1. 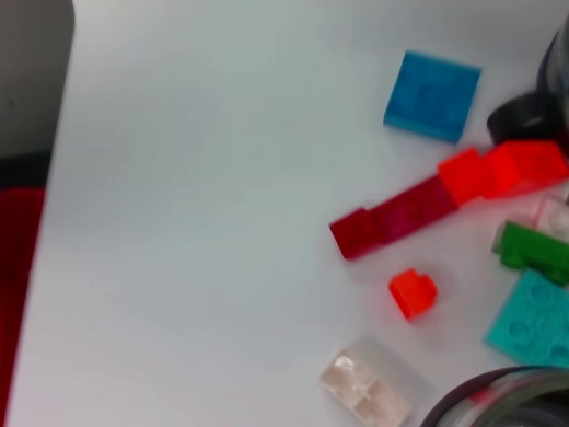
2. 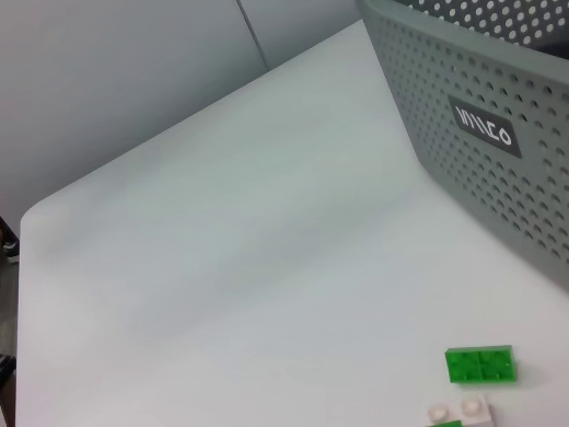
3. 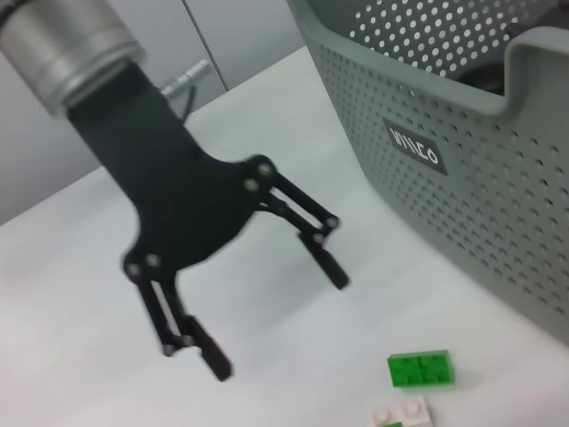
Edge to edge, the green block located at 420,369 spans 0.02 m.
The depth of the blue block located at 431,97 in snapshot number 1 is 0.28 m.
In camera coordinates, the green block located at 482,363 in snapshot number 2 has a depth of 0.34 m.
